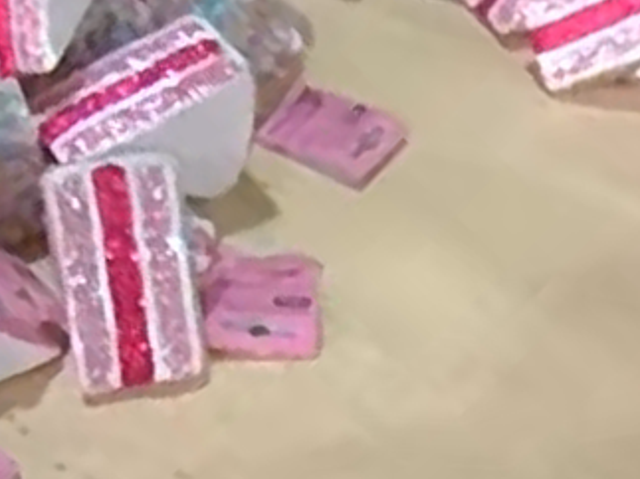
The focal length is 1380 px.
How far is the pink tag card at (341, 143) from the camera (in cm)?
62.2
